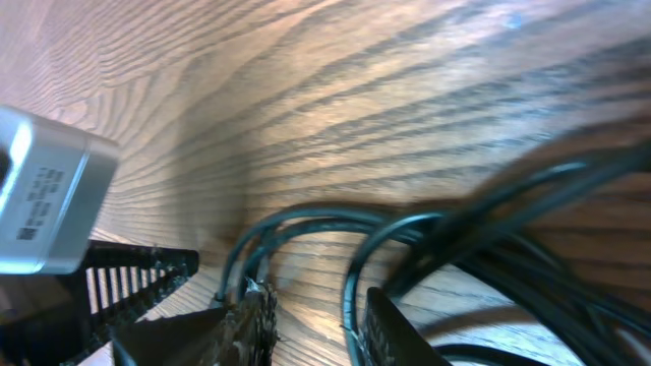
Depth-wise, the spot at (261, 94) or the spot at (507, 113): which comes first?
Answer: The spot at (507, 113)
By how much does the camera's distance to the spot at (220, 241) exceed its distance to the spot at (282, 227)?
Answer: Approx. 3.6 cm
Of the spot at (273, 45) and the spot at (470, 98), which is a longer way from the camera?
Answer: The spot at (273, 45)
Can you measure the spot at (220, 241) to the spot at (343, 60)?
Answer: Approx. 12.3 cm
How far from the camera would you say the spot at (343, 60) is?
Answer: Approx. 11.2 cm
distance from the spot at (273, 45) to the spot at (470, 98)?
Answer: Approx. 8.0 cm
